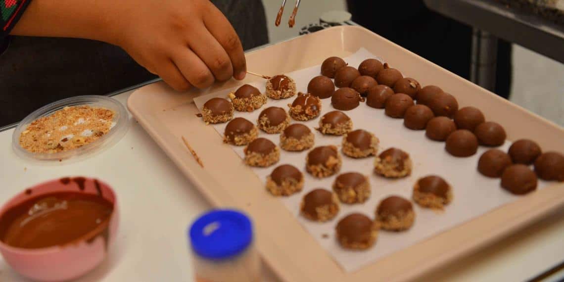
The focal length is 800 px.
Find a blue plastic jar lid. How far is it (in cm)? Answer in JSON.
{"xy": [221, 234], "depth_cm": 52.1}
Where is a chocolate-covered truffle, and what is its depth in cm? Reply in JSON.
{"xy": [356, 232], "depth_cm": 62.1}
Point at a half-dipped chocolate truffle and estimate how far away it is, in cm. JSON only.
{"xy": [319, 205], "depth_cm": 65.3}
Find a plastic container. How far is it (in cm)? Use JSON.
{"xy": [83, 149], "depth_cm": 76.5}
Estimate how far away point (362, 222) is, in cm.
62.7
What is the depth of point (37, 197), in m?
0.63
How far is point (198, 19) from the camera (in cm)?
81.0
